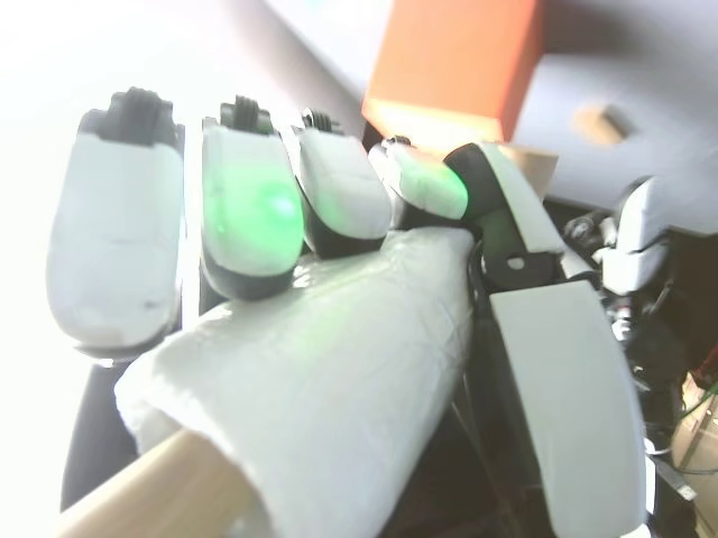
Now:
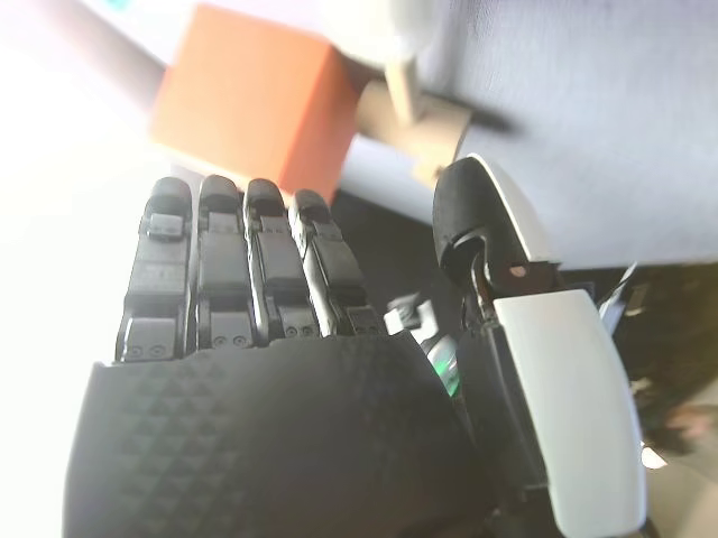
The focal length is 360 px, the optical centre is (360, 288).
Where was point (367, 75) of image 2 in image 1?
[570, 10]
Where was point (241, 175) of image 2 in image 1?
[462, 113]
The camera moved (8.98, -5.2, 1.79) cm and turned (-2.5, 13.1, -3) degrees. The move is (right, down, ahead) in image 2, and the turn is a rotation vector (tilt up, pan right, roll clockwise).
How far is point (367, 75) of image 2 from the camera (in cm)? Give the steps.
Same point in image 1: (570, 10)
Lens distortion: too large to triangulate
Depth ≈ 22.1 cm
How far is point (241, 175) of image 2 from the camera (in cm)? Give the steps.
Same point in image 1: (462, 113)
Lens distortion: small
Corrected for the turn = (462, 113) rotated by (2.5, -13.1, 3) degrees = (387, 104)
Disparity in x = 387 − 241 = 146 px
Pixels from centre = 387 − 360 = 27 px
Depth = (focal length × move right − pixels from centre × move ahead) / disparity = (360 × 8.98 − 27 × 1.79) / 146 = (3232.8 − 48.33) / 146 = 3184.47 / 146 = 21.8 cm
